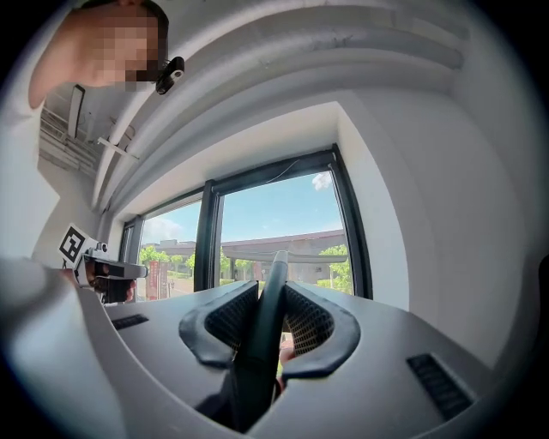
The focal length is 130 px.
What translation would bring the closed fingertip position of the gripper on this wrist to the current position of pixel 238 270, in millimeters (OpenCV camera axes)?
(-200, 273, 635)

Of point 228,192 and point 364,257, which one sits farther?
point 228,192

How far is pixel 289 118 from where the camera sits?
0.525m

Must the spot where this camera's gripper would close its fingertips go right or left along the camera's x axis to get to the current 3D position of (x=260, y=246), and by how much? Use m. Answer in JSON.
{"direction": "left", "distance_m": 0.063}

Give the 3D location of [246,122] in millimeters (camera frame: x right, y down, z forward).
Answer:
(-132, -494, 580)

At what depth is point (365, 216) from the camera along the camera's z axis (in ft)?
1.487

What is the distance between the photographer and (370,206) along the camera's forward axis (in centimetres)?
40.0

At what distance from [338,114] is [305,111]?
5.85 inches

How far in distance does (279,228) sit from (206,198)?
22.76 inches

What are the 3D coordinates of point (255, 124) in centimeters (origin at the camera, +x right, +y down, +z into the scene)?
(-8.2, -45.1, 55.1)

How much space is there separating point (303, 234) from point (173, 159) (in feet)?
3.521

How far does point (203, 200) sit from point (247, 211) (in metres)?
0.354

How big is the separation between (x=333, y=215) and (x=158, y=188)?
143.4cm

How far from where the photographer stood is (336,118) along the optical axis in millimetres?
493

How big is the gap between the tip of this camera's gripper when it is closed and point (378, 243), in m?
0.455

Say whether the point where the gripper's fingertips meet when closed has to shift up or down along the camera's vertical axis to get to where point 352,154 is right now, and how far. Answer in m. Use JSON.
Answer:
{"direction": "up", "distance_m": 0.313}

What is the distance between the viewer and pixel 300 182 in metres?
0.771

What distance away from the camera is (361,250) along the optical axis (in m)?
0.475

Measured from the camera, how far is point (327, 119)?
51.6 cm

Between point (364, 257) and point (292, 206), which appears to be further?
point (292, 206)

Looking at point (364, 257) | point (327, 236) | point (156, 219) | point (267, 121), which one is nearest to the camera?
point (364, 257)

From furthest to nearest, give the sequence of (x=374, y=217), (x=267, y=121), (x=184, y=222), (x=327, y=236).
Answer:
(x=184, y=222), (x=327, y=236), (x=267, y=121), (x=374, y=217)

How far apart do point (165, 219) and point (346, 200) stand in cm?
174.0

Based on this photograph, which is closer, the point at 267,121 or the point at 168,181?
the point at 267,121

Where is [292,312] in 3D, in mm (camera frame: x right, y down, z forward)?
(16, 72, 83)

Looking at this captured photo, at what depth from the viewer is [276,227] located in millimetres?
754

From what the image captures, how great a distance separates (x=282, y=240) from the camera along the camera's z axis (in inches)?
28.40
